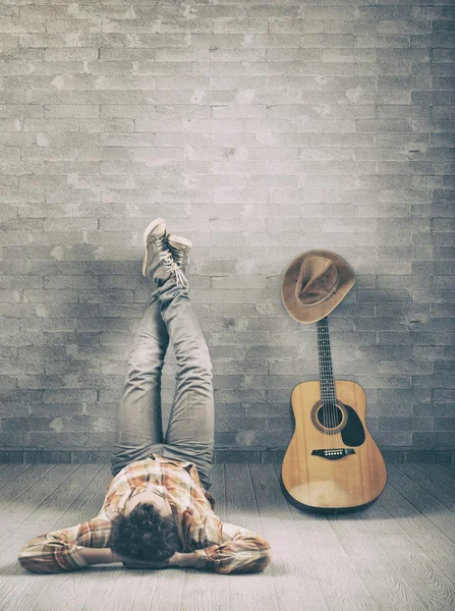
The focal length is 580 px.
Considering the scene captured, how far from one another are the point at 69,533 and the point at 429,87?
293 cm

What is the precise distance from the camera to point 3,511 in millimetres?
2404

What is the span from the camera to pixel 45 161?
10.7 ft

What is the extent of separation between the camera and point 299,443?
8.36 feet

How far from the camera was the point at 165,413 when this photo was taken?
326 cm

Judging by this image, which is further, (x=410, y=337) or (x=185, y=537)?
(x=410, y=337)

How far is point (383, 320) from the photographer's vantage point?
129 inches

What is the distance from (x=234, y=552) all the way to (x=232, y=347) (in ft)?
5.16

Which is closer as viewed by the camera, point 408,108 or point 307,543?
point 307,543

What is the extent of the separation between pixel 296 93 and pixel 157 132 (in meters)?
0.82

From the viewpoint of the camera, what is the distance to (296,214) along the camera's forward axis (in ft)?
10.7

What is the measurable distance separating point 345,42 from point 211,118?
872 mm

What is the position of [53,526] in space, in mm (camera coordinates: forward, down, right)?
(2236, 855, -672)

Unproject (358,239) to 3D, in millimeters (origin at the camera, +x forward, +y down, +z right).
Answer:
(3277, -371, 743)

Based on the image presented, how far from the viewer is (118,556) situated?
1788 mm

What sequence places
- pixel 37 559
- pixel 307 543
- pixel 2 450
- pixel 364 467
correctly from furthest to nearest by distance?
pixel 2 450 > pixel 364 467 > pixel 307 543 > pixel 37 559

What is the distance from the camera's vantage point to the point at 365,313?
3287mm

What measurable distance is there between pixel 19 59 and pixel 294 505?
278 cm

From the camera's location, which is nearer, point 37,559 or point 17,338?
point 37,559

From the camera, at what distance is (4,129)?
3.27 m

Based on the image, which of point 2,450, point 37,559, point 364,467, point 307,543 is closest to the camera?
point 37,559

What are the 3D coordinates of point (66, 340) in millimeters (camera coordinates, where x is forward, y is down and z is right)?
(3268, 198, -907)

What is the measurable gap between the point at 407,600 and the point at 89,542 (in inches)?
37.7
